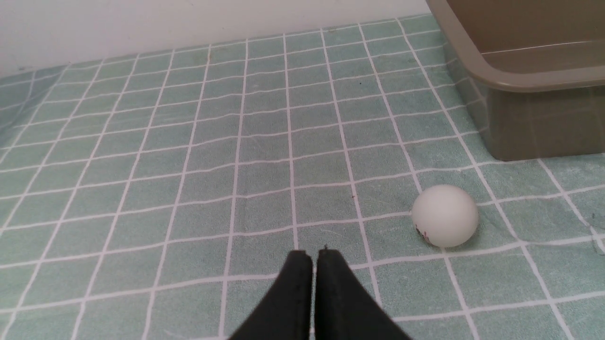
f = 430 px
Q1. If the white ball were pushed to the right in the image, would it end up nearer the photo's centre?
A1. no

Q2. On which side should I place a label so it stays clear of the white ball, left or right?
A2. left

